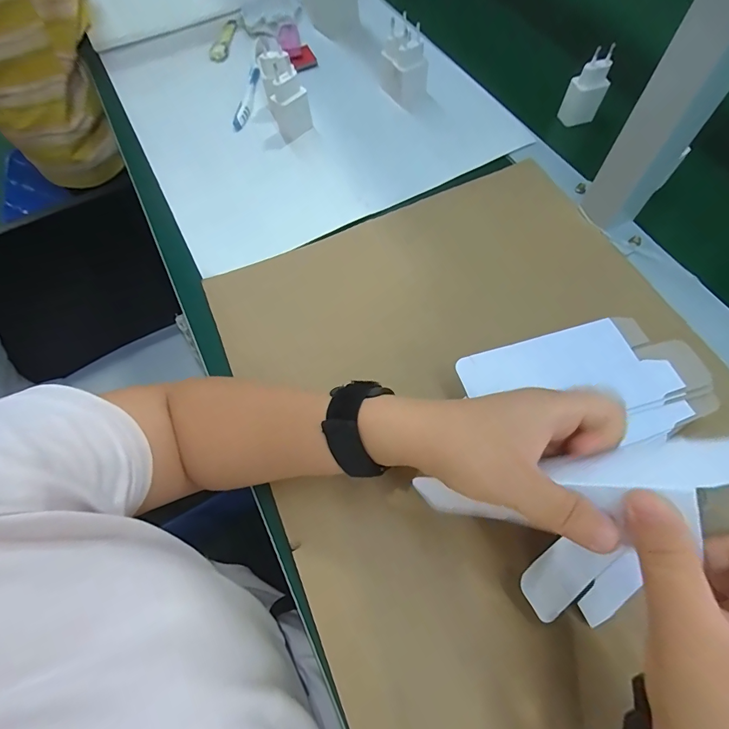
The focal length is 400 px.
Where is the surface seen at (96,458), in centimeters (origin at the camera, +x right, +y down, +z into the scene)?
(-13.9, 4.9, 20.9)

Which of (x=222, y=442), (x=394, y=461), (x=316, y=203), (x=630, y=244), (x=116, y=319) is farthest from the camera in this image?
(x=116, y=319)

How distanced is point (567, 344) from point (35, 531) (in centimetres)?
33.9

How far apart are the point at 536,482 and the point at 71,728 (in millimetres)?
202

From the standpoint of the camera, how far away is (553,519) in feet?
0.601

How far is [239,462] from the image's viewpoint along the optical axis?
11.25 inches

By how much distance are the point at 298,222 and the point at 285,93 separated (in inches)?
7.36

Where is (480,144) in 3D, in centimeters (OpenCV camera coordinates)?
(17.0, -32.3, 59.2)

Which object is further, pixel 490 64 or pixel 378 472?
pixel 490 64

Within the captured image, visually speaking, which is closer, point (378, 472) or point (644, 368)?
point (378, 472)

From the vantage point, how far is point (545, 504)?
0.186 meters

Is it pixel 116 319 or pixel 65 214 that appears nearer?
pixel 65 214

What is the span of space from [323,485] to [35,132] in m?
0.724

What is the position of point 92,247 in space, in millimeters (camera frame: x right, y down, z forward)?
(-449, -194, 664)

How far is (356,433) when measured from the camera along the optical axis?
23.4 centimetres

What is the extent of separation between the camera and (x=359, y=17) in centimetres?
58.3

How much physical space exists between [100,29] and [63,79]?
0.352 feet

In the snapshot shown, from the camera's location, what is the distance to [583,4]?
1.372 meters

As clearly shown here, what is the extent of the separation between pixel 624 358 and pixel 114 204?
0.705 meters

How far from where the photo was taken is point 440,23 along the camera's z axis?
132.4 cm

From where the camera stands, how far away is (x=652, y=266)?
1.323 feet

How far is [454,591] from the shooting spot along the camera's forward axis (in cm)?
29.6

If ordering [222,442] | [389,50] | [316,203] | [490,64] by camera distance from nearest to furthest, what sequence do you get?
[222,442] → [389,50] → [316,203] → [490,64]
